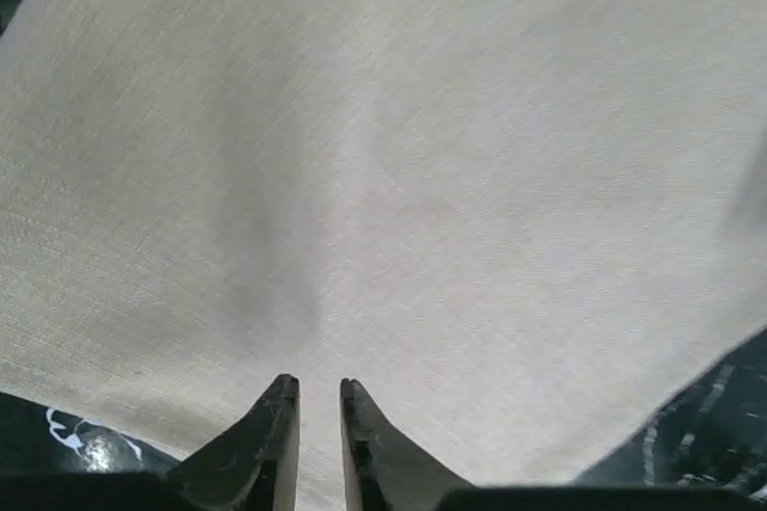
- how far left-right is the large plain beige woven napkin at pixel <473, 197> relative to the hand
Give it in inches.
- right by 1.8in
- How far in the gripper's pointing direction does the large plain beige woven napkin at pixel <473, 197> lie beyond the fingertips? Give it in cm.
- approx. 5.5cm
